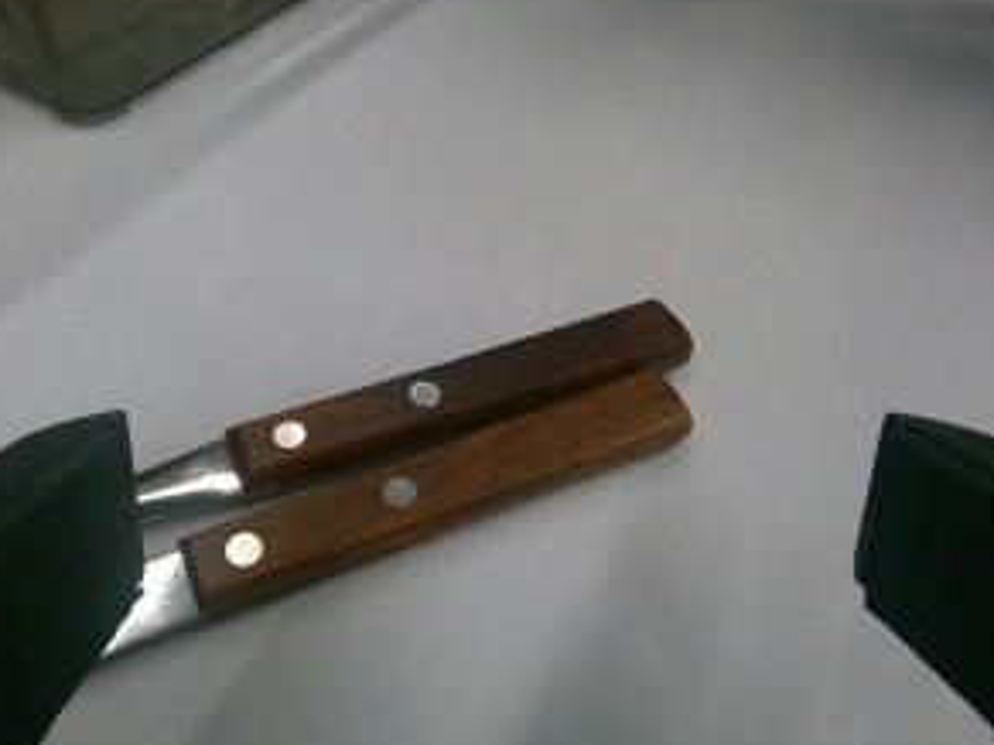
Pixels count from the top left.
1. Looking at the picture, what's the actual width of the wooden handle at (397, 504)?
1.4 cm
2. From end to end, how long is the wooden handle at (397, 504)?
9.8 cm
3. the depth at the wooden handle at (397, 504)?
13.0 cm
